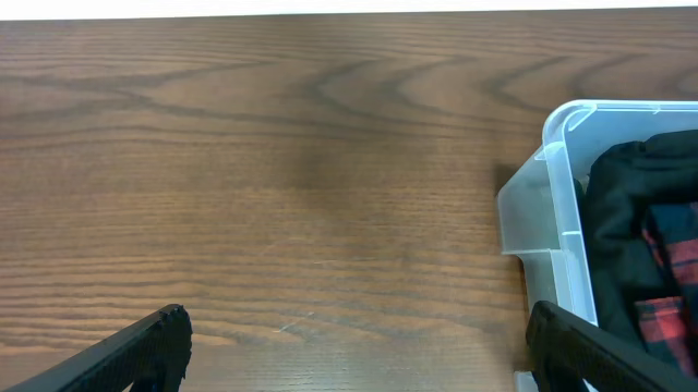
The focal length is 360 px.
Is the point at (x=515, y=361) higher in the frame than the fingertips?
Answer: no
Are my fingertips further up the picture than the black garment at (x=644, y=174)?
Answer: no
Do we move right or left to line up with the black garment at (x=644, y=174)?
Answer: right
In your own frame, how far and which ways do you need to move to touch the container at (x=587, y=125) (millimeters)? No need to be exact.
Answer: 161 millimeters to the right, then 11 millimeters up, then 166 millimeters forward
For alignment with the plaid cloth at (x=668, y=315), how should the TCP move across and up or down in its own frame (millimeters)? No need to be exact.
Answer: 198 millimeters to the right, then 91 millimeters down
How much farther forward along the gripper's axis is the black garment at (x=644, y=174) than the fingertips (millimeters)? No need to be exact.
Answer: 168 millimeters
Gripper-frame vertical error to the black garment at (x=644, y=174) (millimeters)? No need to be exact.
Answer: 27 millimeters down
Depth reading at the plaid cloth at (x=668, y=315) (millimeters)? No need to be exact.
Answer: 219 millimeters
